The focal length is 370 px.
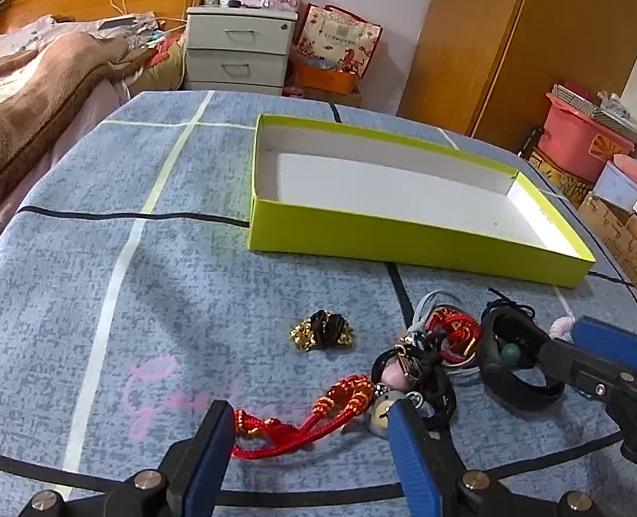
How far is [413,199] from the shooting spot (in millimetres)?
299

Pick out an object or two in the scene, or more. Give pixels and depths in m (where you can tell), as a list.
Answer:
- pink bin (584, 135): 0.871 m
- table (76, 260): 0.173 m
- red knotted cord (309, 425)
- empty lime-green box (411, 245): 0.216 m
- black band (515, 362)

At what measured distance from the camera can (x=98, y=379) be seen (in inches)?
5.11

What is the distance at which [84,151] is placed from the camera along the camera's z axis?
0.884 feet

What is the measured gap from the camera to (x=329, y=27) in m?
1.42

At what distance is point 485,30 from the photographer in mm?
977

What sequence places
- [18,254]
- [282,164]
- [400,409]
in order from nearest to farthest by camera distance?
[400,409]
[18,254]
[282,164]

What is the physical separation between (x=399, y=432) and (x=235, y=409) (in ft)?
0.23

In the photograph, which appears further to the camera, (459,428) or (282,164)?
(282,164)

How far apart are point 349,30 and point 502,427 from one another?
5.572ft

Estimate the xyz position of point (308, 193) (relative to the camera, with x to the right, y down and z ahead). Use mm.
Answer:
(-7, -48, 270)

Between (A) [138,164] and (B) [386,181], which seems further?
(B) [386,181]

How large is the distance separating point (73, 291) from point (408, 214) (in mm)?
233

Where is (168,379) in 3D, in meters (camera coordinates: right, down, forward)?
(-0.063, 0.049, 0.138)

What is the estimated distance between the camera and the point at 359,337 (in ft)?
0.59

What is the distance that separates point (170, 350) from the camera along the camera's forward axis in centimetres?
15.0

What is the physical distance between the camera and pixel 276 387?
0.15 metres

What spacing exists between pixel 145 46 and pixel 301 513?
4.940ft
